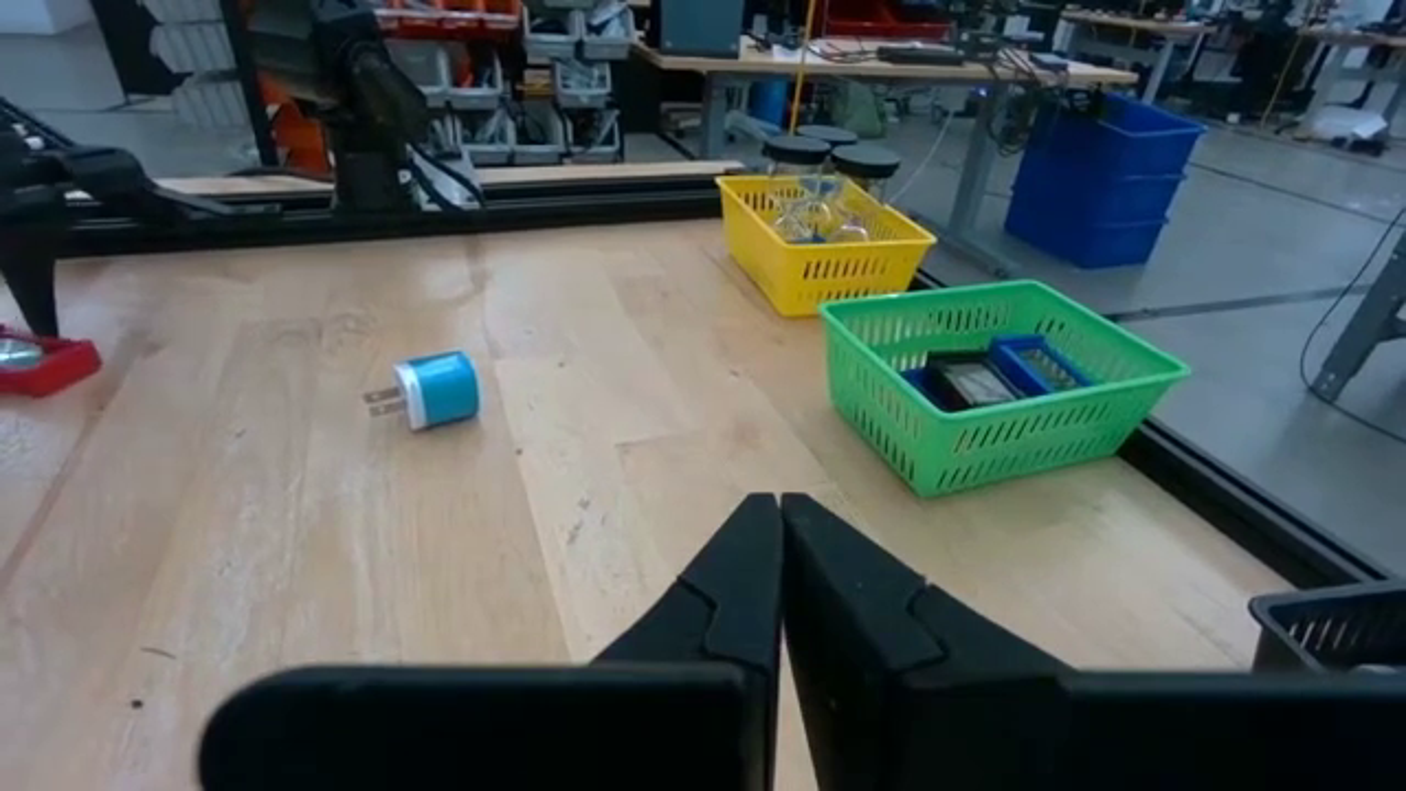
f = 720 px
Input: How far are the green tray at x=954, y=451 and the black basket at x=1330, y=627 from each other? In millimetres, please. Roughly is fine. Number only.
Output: 136
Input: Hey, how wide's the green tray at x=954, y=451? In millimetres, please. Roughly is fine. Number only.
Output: 167
